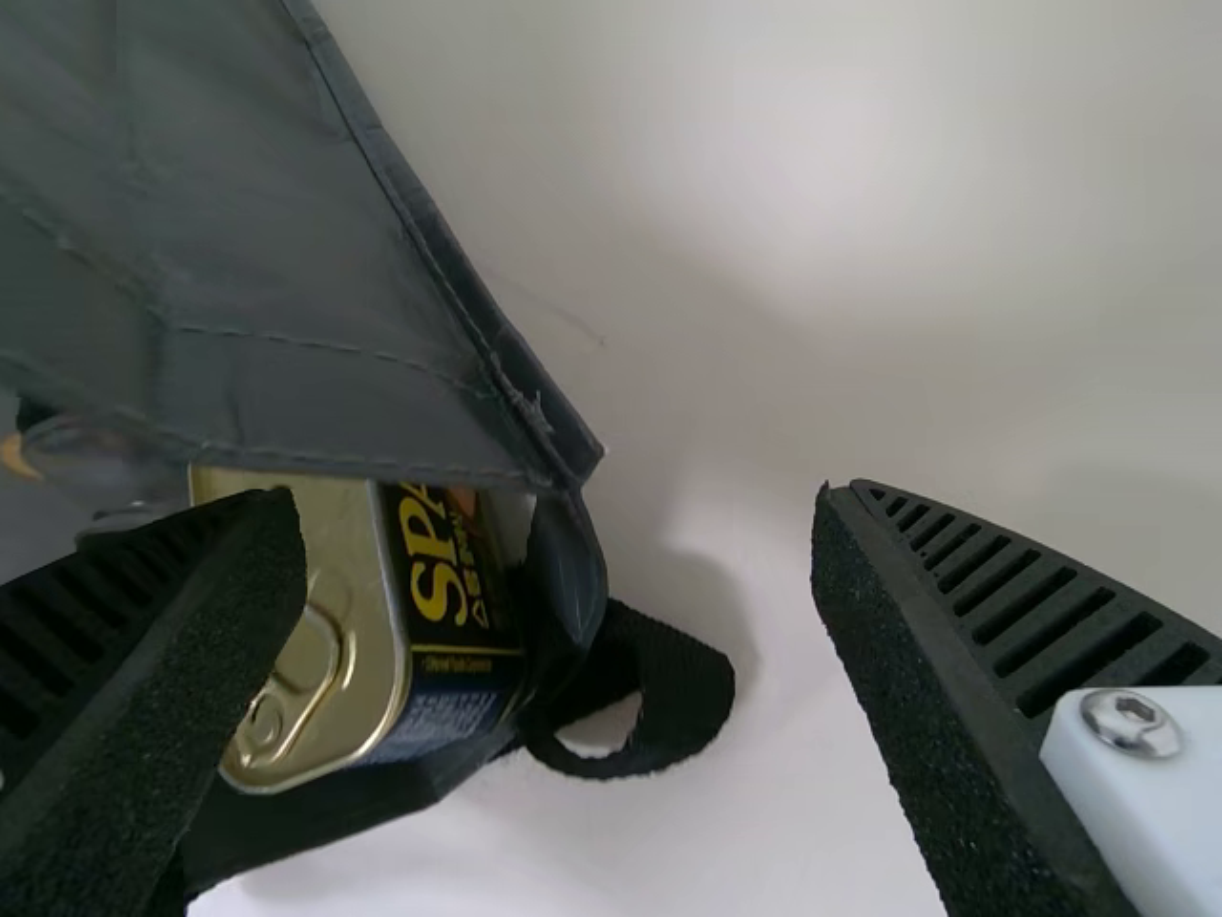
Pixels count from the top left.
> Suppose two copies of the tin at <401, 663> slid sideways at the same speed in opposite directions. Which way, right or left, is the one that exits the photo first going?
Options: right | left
left
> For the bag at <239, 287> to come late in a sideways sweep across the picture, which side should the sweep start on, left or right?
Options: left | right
right
